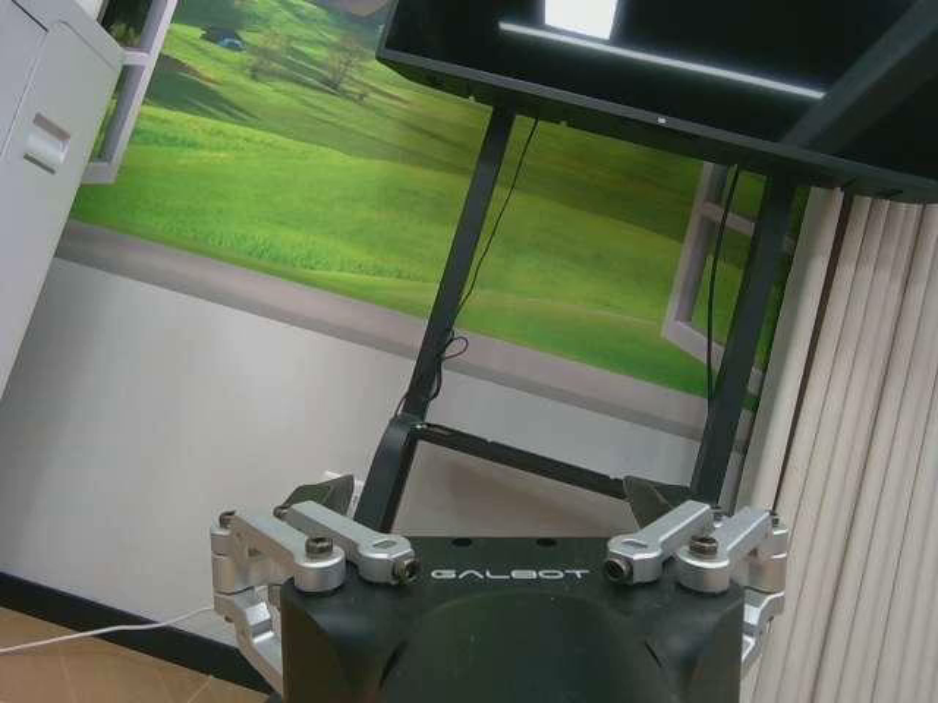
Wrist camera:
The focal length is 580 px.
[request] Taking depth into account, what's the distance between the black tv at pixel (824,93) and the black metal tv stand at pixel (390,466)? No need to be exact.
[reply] 903 millimetres
